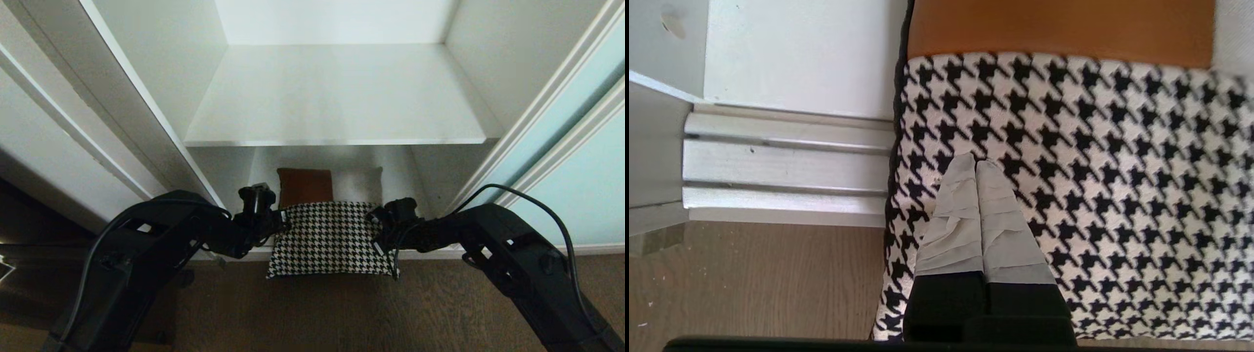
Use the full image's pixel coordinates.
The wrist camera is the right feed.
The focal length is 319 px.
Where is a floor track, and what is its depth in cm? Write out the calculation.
Position in the image: (784, 166)
Edge pixels: (784, 223), (790, 113)
Size in pixels = √((790 − 784)² + (223 − 113)²) = 110 px
True size ≈ 10.3 cm
Distance from the camera = focal length × true size / size in pixels = 319 × 10.3 / 110 = 29.9 cm
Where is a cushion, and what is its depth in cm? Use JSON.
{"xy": [1067, 196], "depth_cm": 21.6}
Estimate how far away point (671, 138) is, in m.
0.25
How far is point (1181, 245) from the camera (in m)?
0.23
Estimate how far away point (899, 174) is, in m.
0.23
